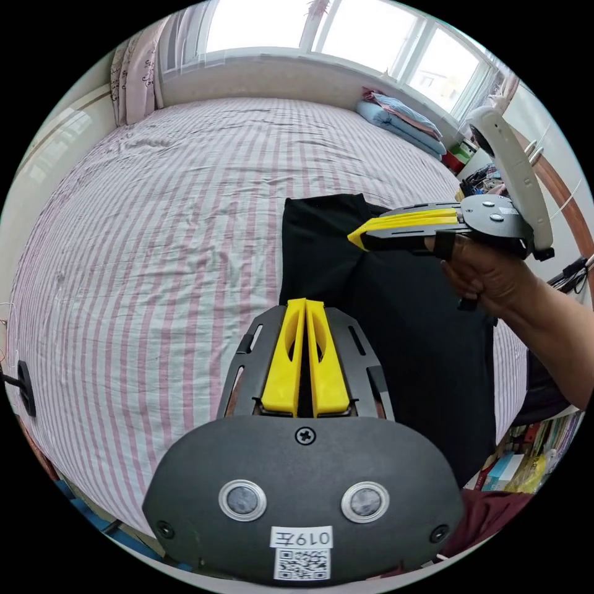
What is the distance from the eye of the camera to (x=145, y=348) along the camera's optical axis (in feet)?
0.571

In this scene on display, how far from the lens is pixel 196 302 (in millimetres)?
213

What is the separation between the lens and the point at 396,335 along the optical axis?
9.13 inches

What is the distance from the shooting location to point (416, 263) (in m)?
0.292

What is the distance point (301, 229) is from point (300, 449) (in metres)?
0.280

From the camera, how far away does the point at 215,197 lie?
28.0 cm

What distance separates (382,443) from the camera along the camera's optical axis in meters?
0.042

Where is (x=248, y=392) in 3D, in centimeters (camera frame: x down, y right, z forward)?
(3.7, -2.1, 6.5)

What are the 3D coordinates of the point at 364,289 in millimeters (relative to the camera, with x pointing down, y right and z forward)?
(-20, 97, 250)

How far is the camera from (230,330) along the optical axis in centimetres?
21.2

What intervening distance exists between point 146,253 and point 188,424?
26.9cm

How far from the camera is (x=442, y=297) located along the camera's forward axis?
0.278 m

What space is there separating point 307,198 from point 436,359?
367mm

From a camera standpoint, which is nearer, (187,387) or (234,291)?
(187,387)

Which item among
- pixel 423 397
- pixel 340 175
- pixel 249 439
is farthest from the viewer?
pixel 340 175

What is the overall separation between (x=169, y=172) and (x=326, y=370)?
524mm

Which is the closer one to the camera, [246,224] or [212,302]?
[212,302]

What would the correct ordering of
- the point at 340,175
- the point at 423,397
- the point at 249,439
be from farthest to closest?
the point at 340,175 > the point at 423,397 > the point at 249,439

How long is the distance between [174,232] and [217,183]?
0.145 metres

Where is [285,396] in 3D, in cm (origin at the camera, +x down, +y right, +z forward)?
(3.8, -0.6, 6.4)

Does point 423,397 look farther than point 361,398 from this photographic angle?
Yes

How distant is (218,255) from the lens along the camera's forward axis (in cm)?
24.2

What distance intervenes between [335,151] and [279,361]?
23.59 inches
